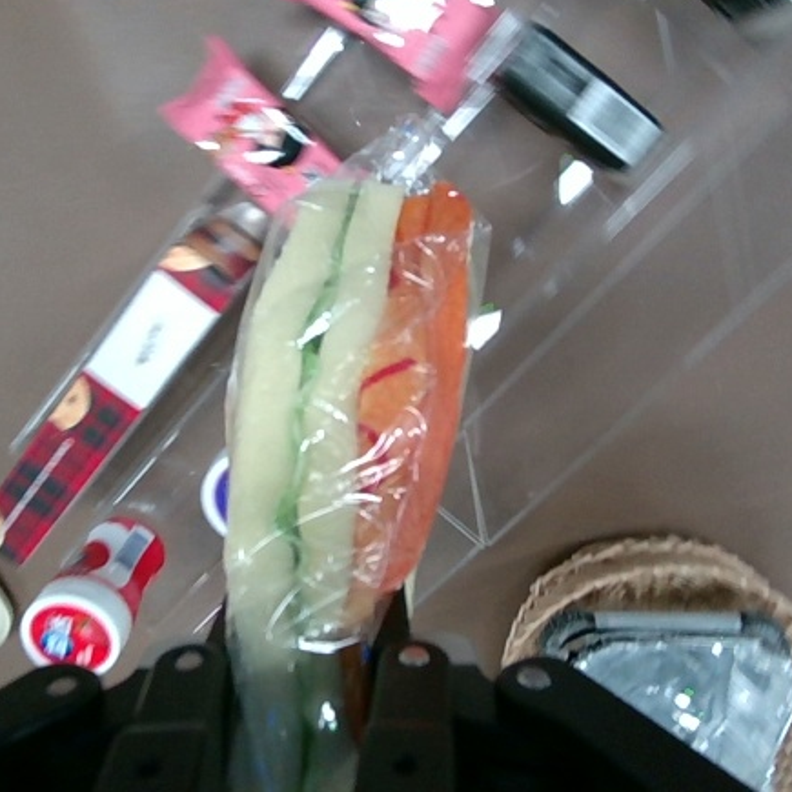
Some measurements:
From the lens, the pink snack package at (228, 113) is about 38.5 cm away.
